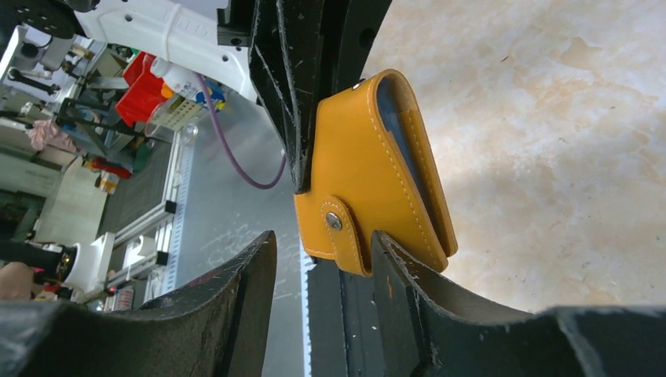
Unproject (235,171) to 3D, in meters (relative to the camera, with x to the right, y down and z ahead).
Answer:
(-0.191, -0.037, 0.661)

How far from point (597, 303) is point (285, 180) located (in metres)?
0.419

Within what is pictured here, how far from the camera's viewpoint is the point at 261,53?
0.567ft

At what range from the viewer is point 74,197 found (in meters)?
4.083

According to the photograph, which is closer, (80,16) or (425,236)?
(425,236)

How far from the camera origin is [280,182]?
0.557m

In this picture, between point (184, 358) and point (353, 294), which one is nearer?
point (184, 358)

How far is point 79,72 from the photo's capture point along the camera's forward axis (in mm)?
2452

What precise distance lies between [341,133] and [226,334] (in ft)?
0.289

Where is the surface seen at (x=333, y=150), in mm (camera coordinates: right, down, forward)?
(0, -17, 147)

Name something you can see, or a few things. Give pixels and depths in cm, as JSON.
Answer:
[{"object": "card holder", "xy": [357, 177], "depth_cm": 14.1}]

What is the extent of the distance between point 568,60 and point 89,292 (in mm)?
1035

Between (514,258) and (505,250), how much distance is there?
0.010 metres

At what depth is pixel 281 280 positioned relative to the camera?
19.01 inches

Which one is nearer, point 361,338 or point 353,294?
point 361,338

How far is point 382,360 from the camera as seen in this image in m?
0.351

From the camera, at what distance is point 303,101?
0.505 feet

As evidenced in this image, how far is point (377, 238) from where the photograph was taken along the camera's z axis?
0.443ft
